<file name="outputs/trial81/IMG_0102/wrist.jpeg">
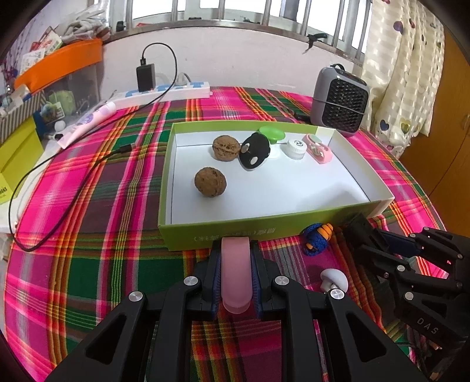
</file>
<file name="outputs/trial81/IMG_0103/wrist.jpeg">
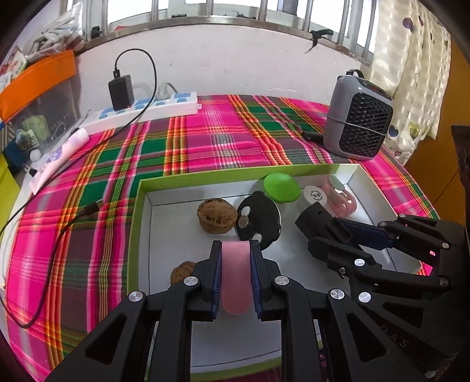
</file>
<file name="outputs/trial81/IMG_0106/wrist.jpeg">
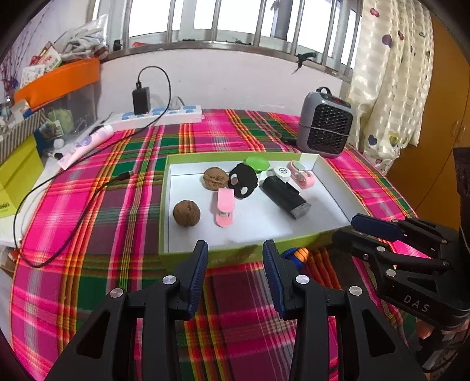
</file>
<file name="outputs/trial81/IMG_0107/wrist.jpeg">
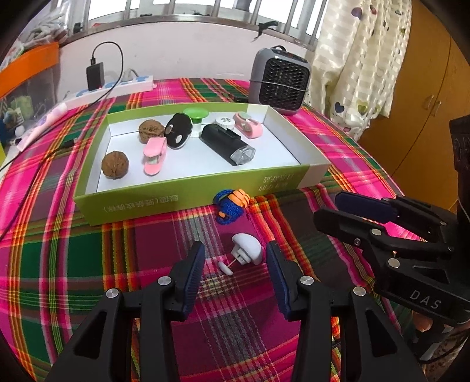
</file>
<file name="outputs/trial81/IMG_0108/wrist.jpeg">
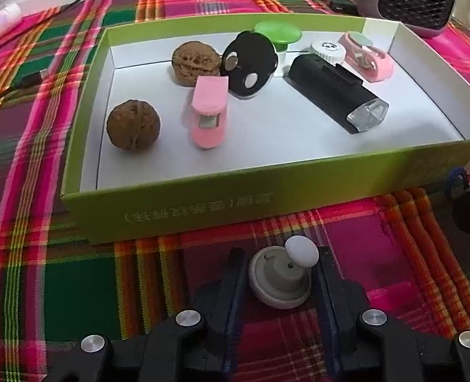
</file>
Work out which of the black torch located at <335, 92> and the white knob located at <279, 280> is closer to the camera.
The white knob
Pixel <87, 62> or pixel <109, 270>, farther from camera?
Pixel <87, 62>
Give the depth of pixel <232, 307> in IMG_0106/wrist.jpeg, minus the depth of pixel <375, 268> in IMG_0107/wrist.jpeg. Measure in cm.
6.7 cm
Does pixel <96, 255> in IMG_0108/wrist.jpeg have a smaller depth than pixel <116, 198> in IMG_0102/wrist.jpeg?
Yes
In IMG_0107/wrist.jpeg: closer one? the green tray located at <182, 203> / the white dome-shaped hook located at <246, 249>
The white dome-shaped hook
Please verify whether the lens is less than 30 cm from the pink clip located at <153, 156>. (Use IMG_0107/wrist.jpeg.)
Yes
